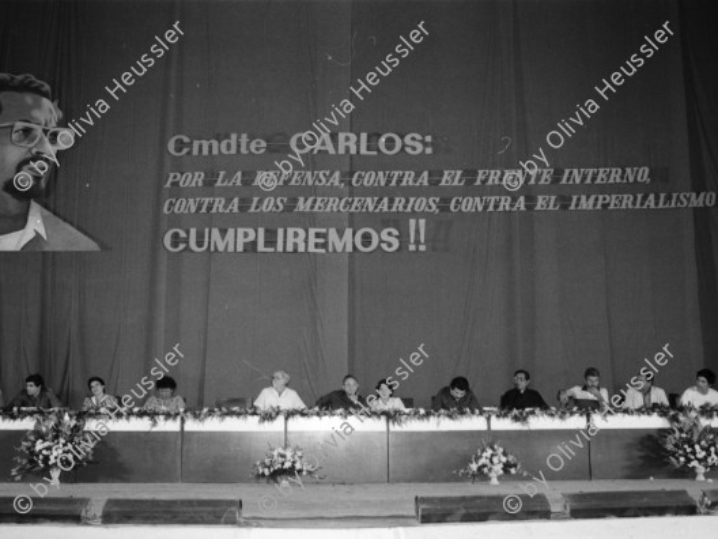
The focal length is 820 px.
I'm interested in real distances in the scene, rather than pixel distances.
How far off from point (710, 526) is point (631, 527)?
0.43 m

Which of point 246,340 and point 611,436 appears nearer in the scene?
point 611,436

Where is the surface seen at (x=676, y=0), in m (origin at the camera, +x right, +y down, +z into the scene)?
(3.89, -3.29, 10.12)

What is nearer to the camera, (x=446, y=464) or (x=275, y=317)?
(x=446, y=464)

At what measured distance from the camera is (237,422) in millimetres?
6906

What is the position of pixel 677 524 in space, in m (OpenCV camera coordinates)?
(1.61, 1.29, 4.18)

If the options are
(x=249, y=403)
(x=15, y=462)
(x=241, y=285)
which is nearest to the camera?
(x=15, y=462)

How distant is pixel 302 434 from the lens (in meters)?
6.87

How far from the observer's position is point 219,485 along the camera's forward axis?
6779mm

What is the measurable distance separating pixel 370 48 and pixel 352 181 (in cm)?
169

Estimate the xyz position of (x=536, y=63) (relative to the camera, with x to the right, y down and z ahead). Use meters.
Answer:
(2.18, -2.53, 10.12)

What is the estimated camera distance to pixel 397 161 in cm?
992

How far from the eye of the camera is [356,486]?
6.70 meters

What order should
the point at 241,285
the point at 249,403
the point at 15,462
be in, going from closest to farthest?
the point at 15,462 → the point at 249,403 → the point at 241,285

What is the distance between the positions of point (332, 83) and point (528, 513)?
6.94 meters

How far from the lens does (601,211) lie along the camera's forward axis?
988 cm

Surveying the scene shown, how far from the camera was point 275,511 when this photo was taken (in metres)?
5.59

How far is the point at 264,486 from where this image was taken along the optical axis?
21.9 ft

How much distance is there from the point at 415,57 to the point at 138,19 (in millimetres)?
3492

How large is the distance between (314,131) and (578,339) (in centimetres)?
399

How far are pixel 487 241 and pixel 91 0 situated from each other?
576cm

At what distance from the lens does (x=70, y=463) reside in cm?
663

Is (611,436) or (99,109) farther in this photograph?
(99,109)
